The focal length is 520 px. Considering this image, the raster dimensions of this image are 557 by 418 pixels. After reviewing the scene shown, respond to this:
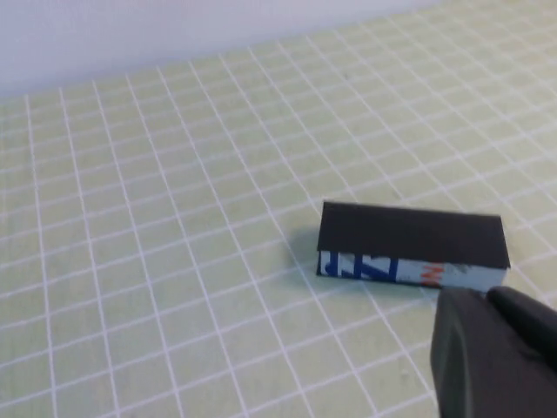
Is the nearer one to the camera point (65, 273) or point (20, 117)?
point (65, 273)

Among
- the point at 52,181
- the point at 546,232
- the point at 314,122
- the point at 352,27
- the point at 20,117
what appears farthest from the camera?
the point at 352,27

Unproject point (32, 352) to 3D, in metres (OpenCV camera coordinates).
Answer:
(-0.218, 0.122, 0.477)

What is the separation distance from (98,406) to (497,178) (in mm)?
459

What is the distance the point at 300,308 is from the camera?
49.2cm

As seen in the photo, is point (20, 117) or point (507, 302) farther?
point (20, 117)

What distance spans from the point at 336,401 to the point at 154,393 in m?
0.15

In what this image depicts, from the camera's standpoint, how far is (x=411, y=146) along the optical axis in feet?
2.12

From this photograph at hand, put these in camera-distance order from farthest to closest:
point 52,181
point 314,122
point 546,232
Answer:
point 314,122, point 52,181, point 546,232

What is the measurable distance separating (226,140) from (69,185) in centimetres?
20.1

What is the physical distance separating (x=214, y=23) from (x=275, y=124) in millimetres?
229

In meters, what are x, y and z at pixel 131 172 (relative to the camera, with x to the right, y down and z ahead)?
(-0.177, -0.054, 0.650)

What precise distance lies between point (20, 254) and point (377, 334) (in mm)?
379

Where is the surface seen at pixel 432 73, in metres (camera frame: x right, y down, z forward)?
(0.226, -0.205, 0.757)

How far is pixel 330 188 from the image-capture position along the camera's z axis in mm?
605

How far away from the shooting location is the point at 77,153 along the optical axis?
0.69 m

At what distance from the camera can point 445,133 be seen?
654mm

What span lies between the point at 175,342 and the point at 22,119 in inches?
18.03

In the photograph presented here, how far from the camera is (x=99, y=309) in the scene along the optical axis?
50.6 cm

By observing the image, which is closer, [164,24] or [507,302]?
[507,302]

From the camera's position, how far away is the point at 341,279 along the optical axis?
0.51 meters

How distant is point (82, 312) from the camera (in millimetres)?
504

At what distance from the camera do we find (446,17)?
0.87m
